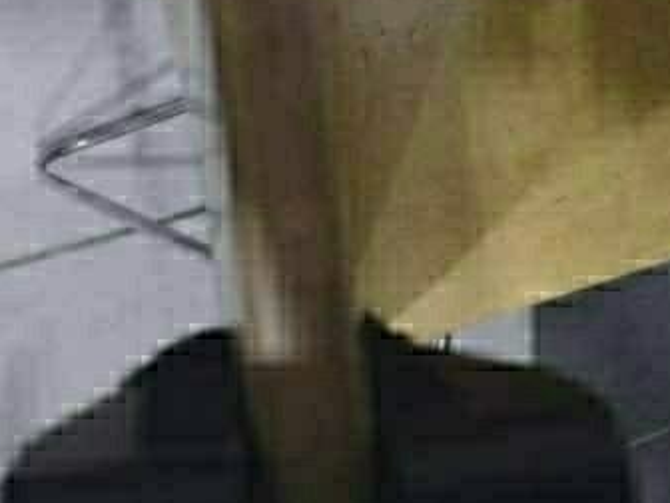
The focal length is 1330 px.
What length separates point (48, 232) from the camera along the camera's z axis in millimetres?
955

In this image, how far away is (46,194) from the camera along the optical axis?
94.4 cm

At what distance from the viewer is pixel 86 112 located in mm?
931

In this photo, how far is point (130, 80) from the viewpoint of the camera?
36.76 inches

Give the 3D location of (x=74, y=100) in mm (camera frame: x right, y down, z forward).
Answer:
(-178, -104, 924)

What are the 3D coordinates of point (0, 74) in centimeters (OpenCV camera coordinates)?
(-22.1, -11.8, 89.7)

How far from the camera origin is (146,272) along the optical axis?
998 millimetres

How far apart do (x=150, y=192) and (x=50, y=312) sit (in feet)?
0.369

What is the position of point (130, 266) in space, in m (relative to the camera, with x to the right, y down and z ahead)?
(-0.149, 0.011, 0.990)

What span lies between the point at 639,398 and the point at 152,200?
21.80 inches

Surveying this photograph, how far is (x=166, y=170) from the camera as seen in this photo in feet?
3.189

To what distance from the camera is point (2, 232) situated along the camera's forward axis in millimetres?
941

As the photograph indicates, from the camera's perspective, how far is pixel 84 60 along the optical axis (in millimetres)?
915

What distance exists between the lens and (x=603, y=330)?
3.992 ft
